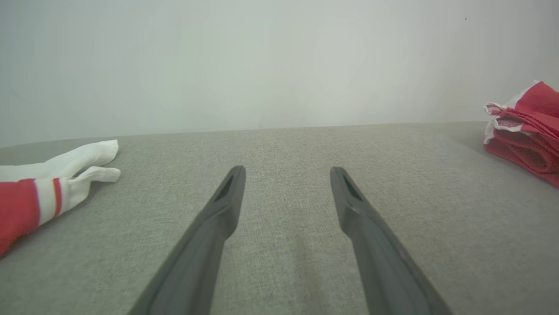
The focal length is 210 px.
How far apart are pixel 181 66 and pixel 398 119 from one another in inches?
22.58

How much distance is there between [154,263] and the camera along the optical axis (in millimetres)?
132

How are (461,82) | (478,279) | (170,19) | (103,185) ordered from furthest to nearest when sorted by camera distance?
1. (461,82)
2. (170,19)
3. (103,185)
4. (478,279)

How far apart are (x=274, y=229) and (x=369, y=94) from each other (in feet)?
1.651

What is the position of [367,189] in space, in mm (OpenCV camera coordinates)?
(84, 22, 204)

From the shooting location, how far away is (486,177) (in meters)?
0.236

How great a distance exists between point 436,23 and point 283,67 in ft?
1.259

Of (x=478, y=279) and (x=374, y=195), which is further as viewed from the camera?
(x=374, y=195)

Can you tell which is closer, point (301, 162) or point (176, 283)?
point (176, 283)

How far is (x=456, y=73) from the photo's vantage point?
56.3 centimetres

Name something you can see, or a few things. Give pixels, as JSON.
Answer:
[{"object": "garment", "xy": [39, 192]}]

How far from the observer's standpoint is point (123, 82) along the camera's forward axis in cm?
40.5

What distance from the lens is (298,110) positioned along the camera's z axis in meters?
0.519

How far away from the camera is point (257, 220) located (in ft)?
0.540

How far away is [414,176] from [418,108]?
1.575 feet

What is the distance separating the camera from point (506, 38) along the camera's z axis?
21.21 inches

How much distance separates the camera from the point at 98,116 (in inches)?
16.73

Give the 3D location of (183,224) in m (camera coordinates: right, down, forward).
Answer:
(-0.074, 0.043, 0.158)
